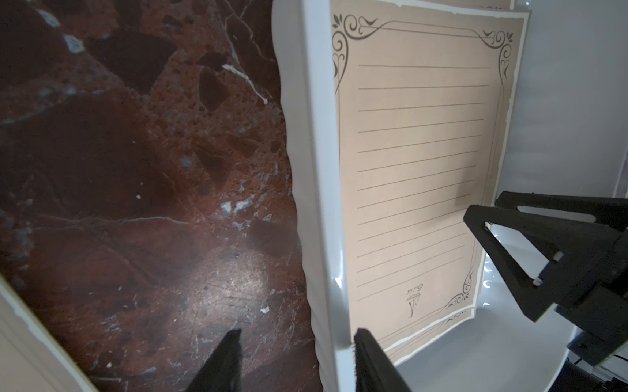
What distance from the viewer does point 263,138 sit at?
138mm

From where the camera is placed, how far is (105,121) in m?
0.103

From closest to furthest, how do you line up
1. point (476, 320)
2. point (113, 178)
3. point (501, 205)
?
point (113, 178) < point (501, 205) < point (476, 320)

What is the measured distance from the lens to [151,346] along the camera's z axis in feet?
0.431

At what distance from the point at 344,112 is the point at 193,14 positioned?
90 mm

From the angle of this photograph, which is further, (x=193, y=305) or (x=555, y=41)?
(x=555, y=41)

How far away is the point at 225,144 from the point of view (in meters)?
0.129

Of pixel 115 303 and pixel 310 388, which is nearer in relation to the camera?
pixel 115 303

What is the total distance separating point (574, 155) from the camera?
0.208 meters

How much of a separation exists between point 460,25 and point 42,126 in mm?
244

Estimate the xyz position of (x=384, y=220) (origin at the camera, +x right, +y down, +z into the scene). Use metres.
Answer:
(0.052, 0.018, 0.188)

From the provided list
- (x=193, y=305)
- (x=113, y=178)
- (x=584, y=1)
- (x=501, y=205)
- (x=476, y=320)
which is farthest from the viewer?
(x=476, y=320)

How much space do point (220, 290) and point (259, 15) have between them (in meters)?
0.143

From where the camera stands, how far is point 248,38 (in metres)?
0.124

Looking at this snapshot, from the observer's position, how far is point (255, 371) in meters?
0.169

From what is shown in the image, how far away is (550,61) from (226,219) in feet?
0.870

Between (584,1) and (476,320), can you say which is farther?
(476,320)

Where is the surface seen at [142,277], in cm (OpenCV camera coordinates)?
(-9.0, 4.0, 12.2)

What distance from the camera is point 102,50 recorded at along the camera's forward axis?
0.098m

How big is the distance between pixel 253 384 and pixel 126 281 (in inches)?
4.45

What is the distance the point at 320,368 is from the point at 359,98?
0.604 feet

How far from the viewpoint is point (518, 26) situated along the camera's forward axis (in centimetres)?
20.4

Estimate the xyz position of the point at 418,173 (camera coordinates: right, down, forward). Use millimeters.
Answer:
(79, -16, 194)
